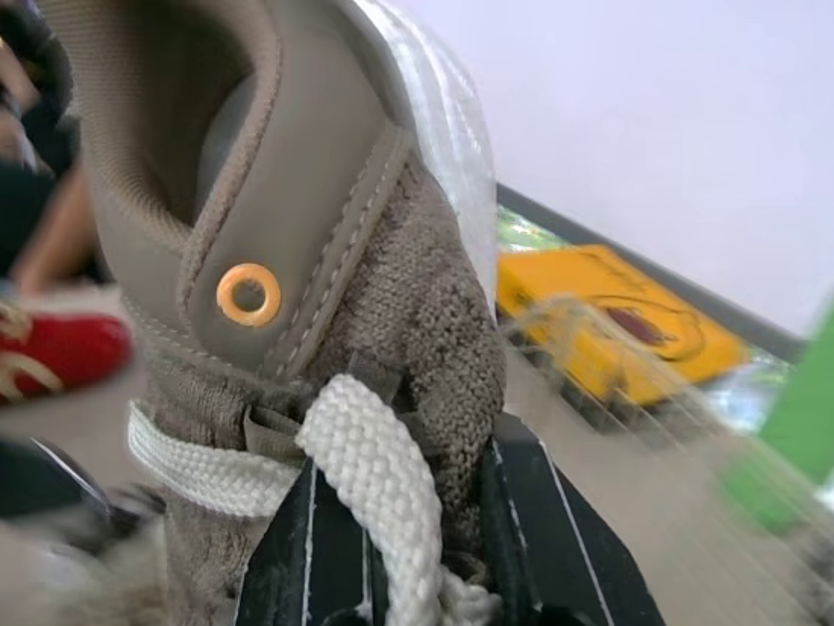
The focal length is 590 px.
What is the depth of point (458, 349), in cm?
7.9
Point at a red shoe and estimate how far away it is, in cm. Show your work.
Location: (8, 355)
Edges: (14, 310), (21, 401)
Span in the image = √((21 - 14)² + (401 - 310)²) = 91 px
True span ≈ 7.3 cm
Distance from the camera = focal length · true span / span in the image = 590 · 7.3 / 91 = 47.3 cm
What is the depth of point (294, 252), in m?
0.078
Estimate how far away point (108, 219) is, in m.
0.088
